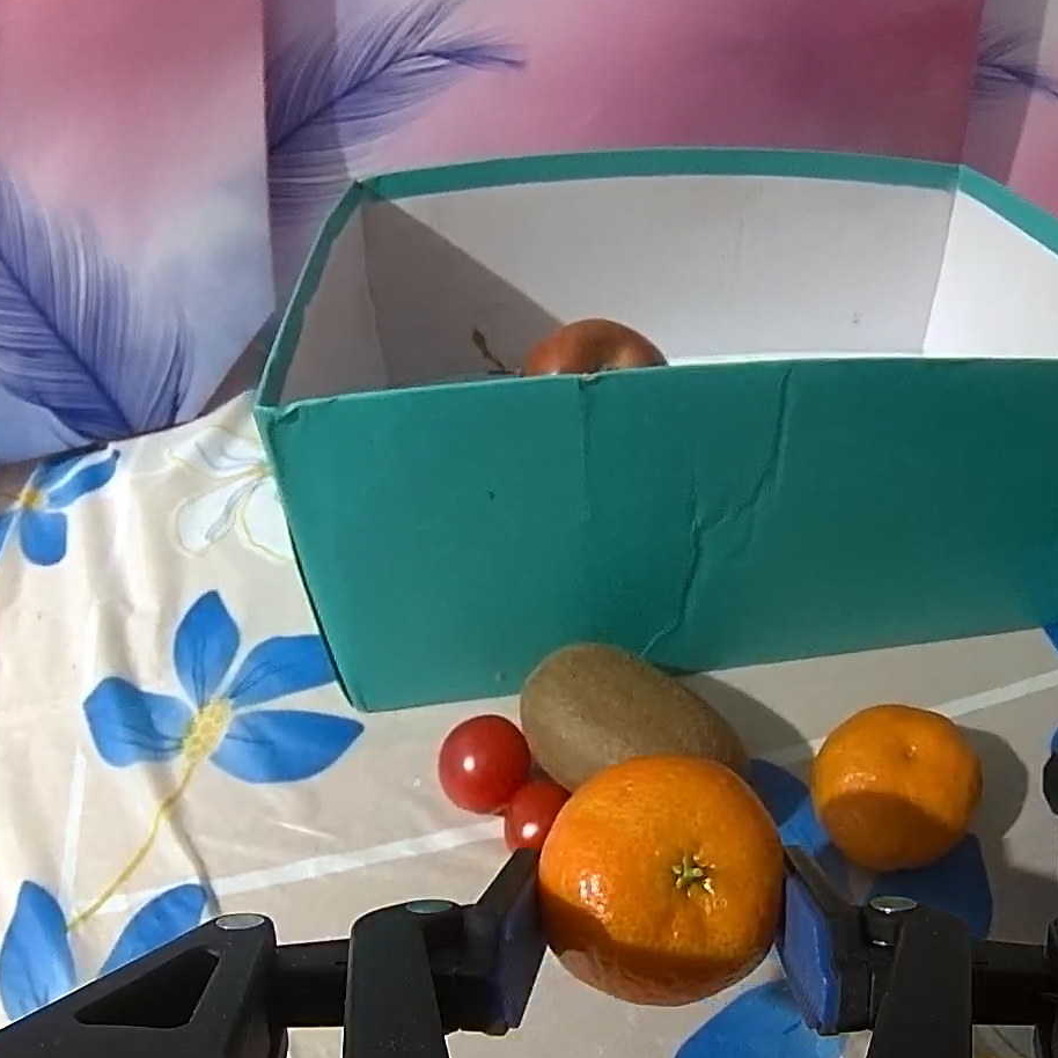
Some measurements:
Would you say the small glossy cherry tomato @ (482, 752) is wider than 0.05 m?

No

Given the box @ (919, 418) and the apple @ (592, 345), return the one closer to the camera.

The box, by the look of it.

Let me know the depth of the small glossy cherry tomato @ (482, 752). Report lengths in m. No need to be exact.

About 0.23 m.

